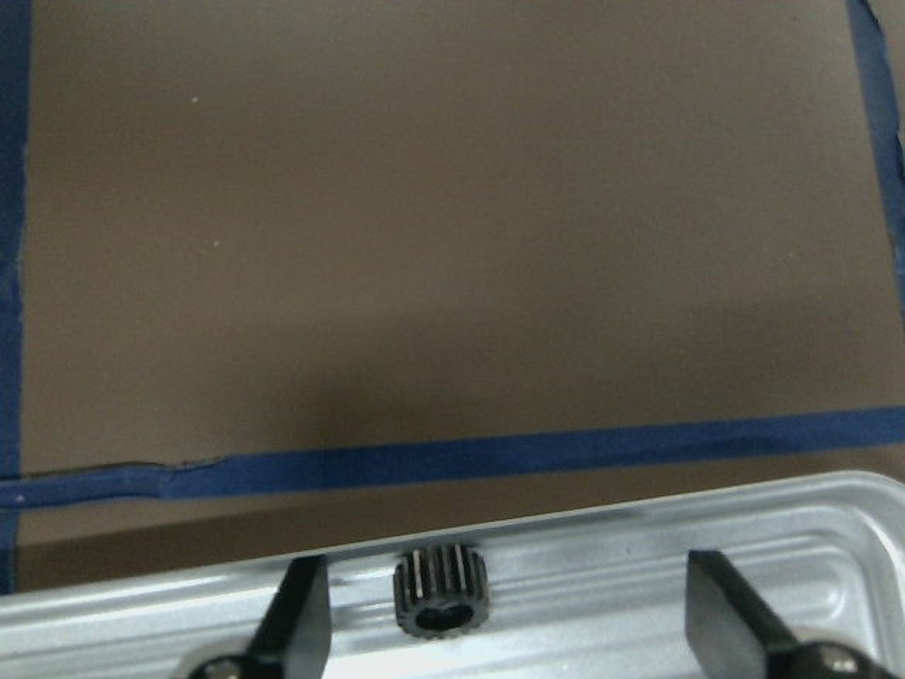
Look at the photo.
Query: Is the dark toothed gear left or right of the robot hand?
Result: left
